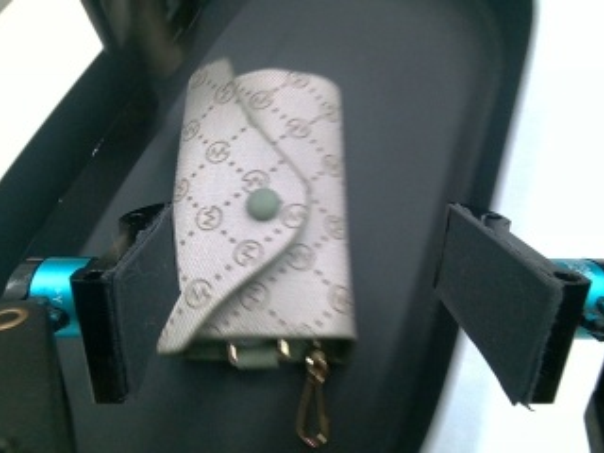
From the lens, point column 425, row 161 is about 17.5 cm away.
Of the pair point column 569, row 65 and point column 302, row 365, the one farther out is point column 569, row 65.
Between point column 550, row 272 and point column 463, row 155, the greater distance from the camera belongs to point column 463, row 155.
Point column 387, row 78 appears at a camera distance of 19.4 cm.
